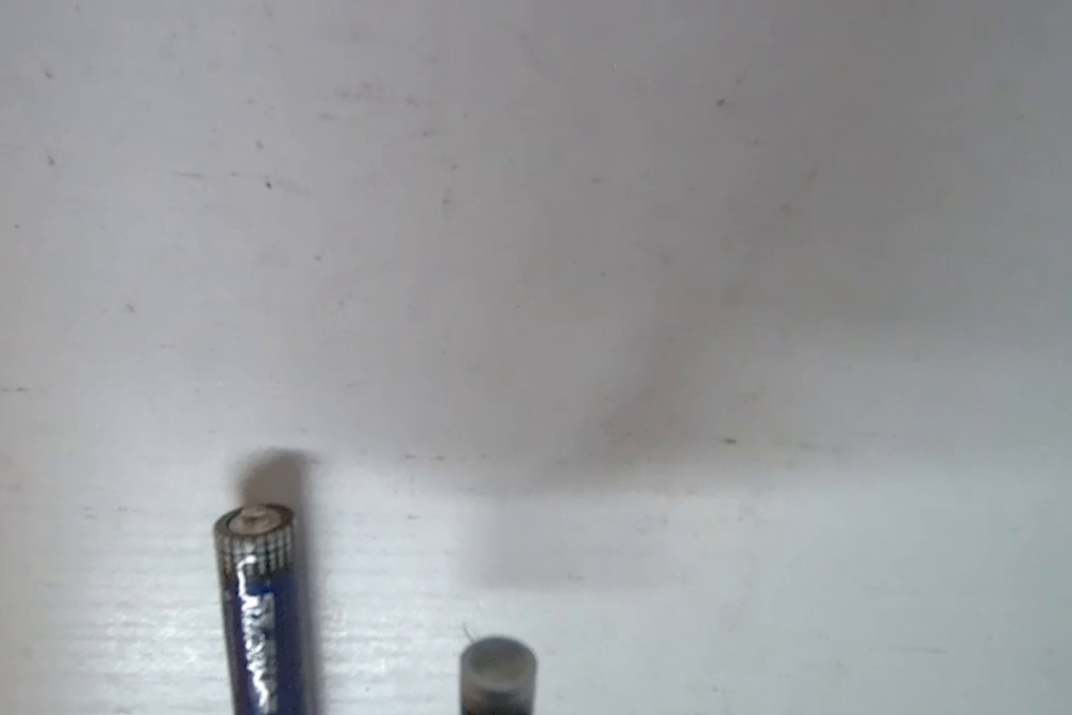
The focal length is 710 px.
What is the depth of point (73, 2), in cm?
10.2
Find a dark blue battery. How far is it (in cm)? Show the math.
Position in the image: (255, 530)
Endpoints: (227, 654), (303, 647)
Span in pixels = sqrt((303 - 227)^2 + (654 - 647)^2) = 76 px
Physical span: about 1.2 cm
Depth = focal length * physical span / span in pixels = 710 * 1.2 / 76 = 11.2 cm
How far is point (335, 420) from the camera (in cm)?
12.0
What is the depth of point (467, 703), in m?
0.085
